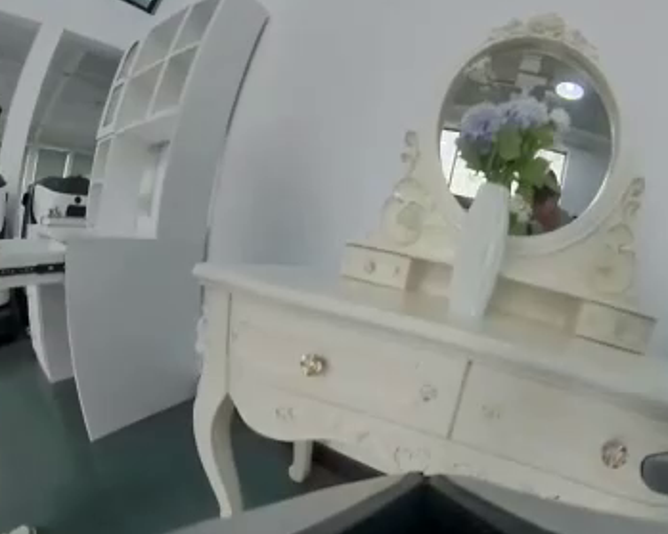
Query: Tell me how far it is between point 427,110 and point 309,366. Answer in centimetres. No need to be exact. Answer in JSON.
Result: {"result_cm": 71}
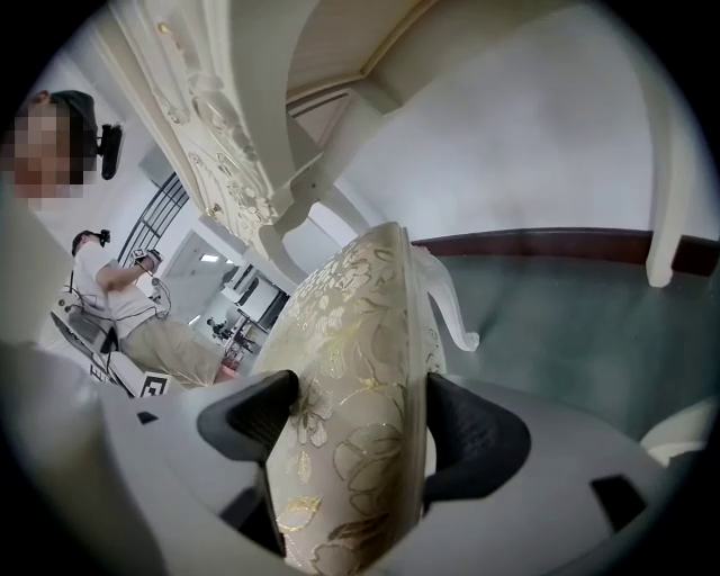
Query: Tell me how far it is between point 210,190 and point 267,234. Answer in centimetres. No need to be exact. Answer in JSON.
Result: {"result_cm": 13}
